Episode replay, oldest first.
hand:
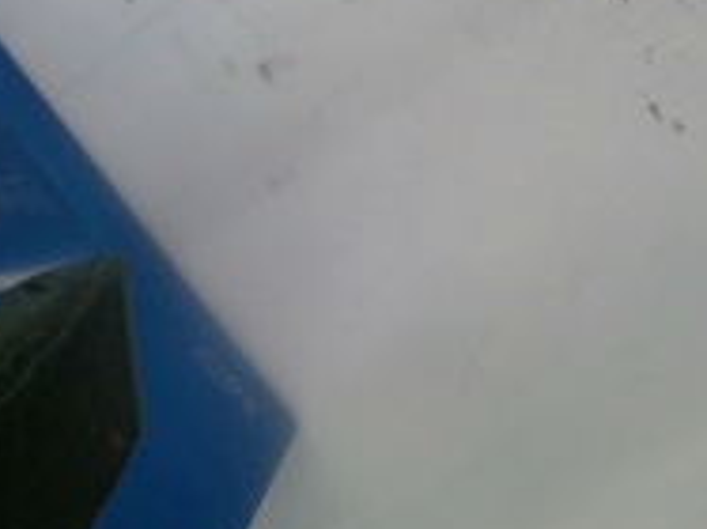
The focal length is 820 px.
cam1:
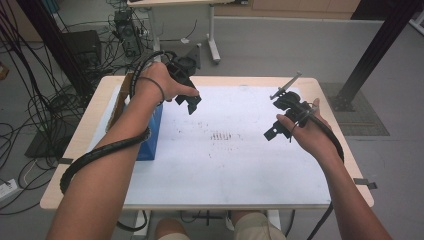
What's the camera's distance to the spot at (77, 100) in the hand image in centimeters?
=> 30.3 centimetres
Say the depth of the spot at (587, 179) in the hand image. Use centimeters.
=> 29.6 centimetres
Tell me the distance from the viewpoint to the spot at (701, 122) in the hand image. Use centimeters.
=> 29.0 centimetres
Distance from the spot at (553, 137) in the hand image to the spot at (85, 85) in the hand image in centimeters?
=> 17.2 centimetres
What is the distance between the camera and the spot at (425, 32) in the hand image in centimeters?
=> 28.9 centimetres
